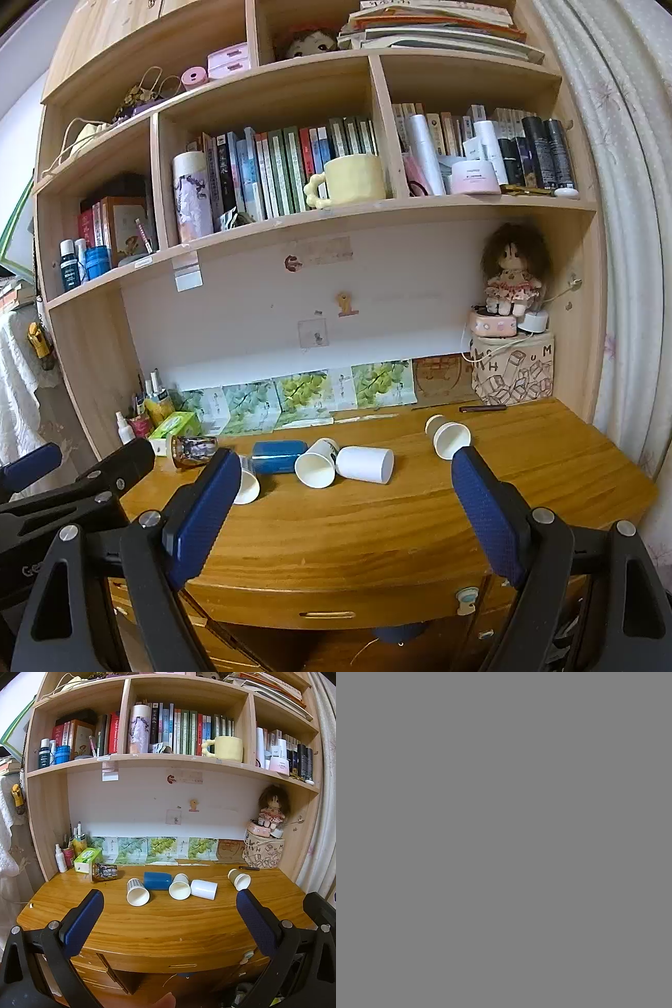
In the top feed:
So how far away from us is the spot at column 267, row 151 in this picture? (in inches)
21 in
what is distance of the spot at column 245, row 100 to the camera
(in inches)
18 in
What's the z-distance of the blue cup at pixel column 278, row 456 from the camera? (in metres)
0.55 m
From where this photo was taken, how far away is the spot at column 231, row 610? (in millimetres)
344 mm
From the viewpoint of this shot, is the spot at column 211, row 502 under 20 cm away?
Yes
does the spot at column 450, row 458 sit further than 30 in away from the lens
No
